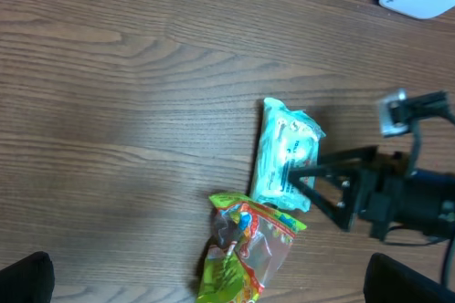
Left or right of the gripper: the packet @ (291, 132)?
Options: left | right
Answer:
right
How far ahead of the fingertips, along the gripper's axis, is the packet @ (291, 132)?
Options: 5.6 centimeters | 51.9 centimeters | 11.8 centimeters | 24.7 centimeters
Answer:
24.7 centimeters
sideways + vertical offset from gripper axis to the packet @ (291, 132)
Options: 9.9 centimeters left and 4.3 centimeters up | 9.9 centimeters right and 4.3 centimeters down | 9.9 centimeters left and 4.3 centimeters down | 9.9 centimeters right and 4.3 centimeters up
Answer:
9.9 centimeters right and 4.3 centimeters down
